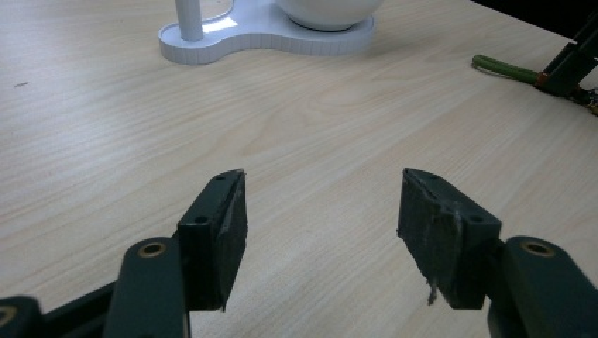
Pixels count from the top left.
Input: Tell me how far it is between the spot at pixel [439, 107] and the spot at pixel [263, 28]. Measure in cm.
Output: 18.5
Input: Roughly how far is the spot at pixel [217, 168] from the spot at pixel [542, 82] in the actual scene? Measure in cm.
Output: 33.4
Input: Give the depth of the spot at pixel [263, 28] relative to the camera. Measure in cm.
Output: 30.4
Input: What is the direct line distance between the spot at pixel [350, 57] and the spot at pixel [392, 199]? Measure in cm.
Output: 18.5
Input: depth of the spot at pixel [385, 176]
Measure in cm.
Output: 20.4
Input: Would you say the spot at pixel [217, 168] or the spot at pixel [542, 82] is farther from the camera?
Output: spot at pixel [542, 82]
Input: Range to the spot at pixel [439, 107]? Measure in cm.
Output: 27.2
